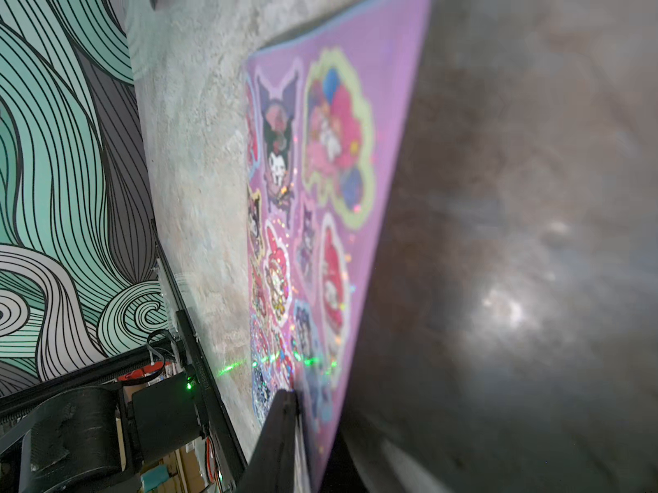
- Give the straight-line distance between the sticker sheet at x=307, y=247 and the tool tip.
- 5.3cm
